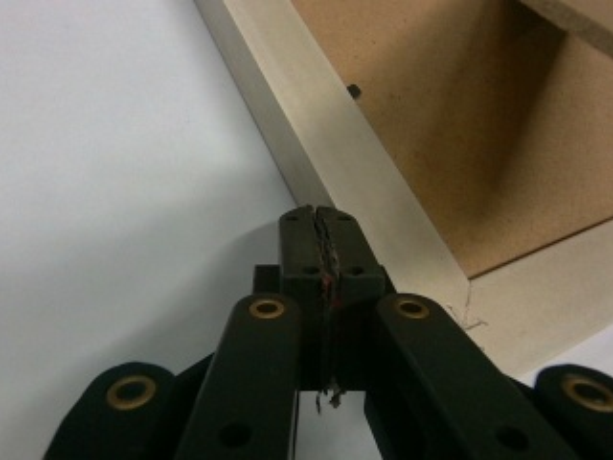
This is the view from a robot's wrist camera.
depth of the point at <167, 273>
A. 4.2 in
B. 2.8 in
A.
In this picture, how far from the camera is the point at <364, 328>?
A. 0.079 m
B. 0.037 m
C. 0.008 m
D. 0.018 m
A.
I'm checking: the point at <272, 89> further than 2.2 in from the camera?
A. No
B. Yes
B.
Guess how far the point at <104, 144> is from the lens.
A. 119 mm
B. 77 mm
A.
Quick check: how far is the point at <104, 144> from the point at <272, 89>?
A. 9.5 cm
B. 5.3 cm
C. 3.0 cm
B.
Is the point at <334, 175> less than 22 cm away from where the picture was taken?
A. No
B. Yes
B.
